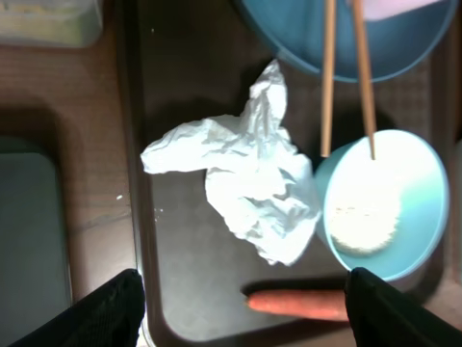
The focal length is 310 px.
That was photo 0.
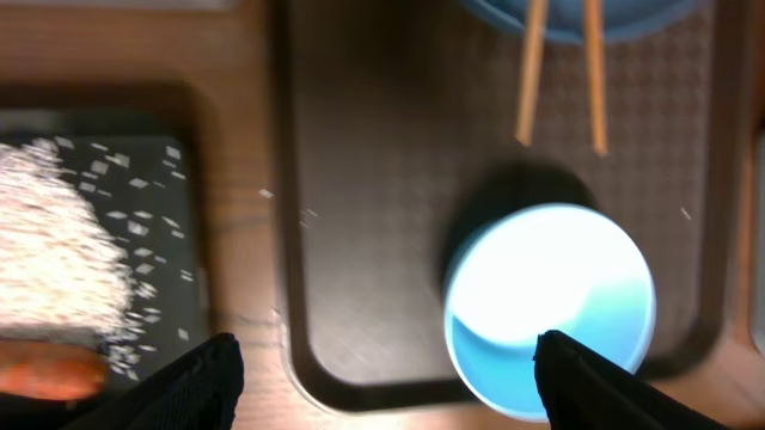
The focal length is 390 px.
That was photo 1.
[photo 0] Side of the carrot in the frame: right.
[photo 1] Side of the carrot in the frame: left.
